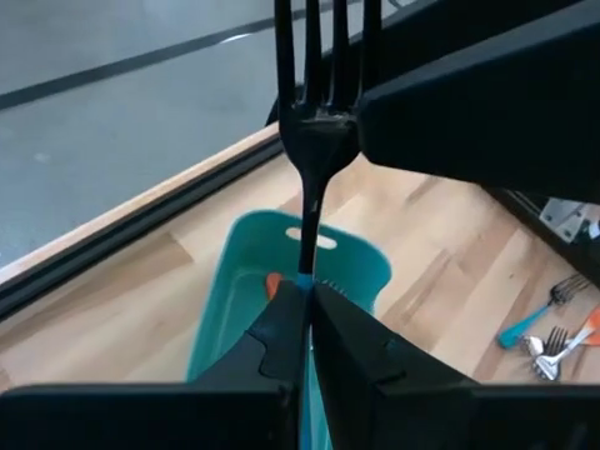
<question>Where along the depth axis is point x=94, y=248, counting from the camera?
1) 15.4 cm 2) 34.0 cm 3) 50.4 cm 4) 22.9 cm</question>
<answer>2</answer>
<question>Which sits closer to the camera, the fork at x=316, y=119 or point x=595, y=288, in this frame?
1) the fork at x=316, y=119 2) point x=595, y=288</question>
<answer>1</answer>
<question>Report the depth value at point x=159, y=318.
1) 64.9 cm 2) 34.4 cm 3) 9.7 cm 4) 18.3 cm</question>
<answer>2</answer>
